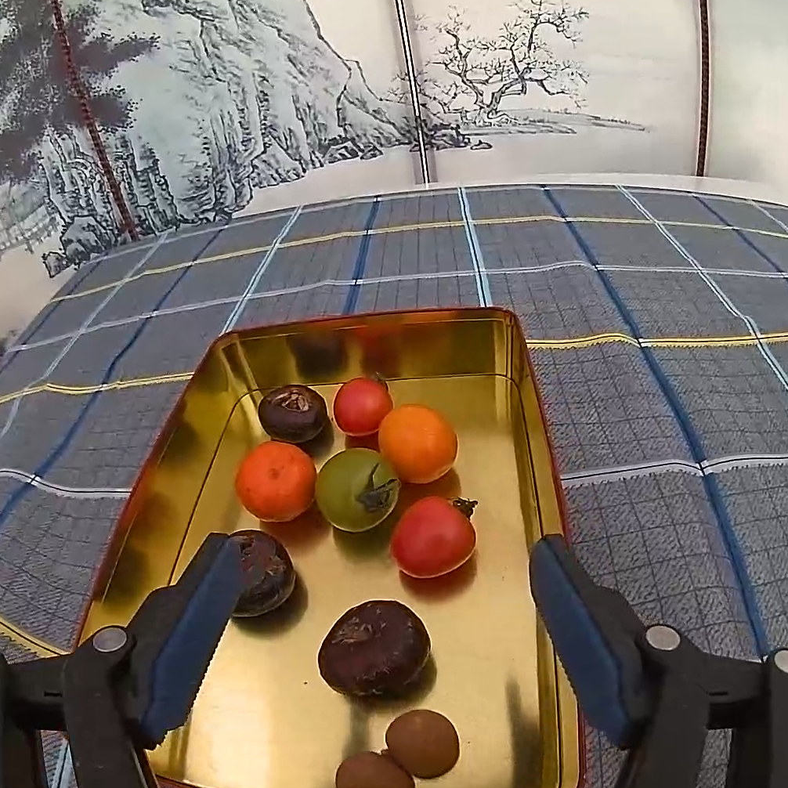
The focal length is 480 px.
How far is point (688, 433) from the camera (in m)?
0.229
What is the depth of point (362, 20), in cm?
51.9
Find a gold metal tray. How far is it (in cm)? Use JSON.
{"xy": [514, 758], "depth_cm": 13.8}
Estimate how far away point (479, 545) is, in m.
0.207
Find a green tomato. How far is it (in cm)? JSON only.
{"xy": [357, 489], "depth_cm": 20.2}
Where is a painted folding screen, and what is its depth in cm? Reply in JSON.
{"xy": [310, 41], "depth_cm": 53.1}
